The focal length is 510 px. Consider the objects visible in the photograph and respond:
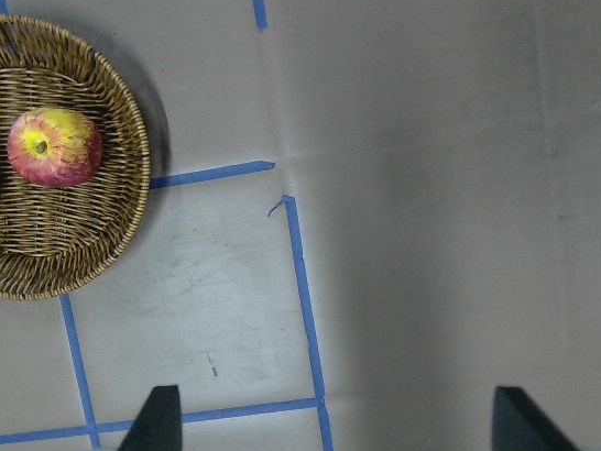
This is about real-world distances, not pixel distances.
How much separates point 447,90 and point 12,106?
1.313 feet

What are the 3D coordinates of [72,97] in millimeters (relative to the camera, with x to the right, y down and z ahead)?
(-211, -119, 468)

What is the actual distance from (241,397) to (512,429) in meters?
0.40

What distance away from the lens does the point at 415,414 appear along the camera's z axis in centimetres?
49.4

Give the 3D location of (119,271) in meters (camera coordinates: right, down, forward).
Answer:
(-0.175, 0.044, 0.489)

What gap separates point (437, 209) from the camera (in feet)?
1.55

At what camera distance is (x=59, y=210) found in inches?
18.85

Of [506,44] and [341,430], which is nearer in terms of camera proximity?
[506,44]

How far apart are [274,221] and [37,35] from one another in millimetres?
264

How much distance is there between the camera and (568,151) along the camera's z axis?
18.35 inches

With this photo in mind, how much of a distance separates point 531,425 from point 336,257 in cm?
35.8

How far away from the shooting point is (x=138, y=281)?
0.49 metres

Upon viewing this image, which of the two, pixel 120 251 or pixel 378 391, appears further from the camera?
pixel 378 391

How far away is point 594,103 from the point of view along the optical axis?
462 millimetres

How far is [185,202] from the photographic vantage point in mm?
480

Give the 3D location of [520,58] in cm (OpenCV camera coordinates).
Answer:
(19.3, -14.7, 45.9)

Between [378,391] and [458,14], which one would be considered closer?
[458,14]

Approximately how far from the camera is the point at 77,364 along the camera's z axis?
49.8 cm

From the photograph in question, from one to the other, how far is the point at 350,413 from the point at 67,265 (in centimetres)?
30.5

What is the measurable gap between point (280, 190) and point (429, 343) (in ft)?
0.67

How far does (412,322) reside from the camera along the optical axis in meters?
0.48
